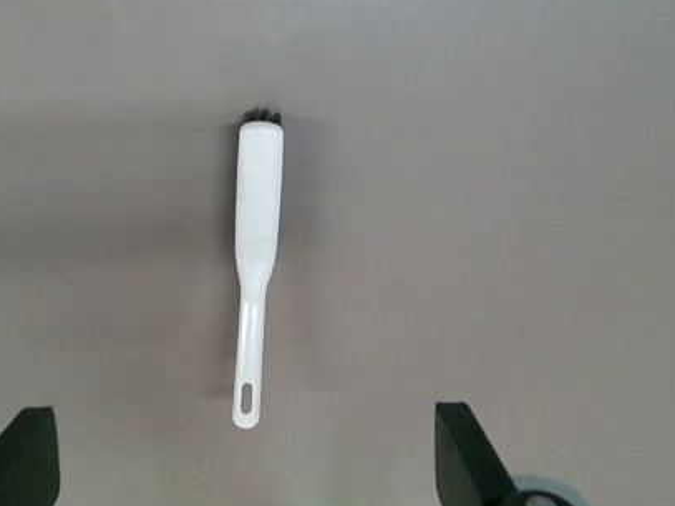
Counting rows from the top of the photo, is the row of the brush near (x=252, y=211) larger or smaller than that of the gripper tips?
The row number is smaller for the brush near (x=252, y=211).
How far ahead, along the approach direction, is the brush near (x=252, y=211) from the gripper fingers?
The brush is 410 mm ahead.
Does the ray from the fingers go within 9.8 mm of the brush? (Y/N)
N.
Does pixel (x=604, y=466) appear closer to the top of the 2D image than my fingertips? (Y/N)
N.
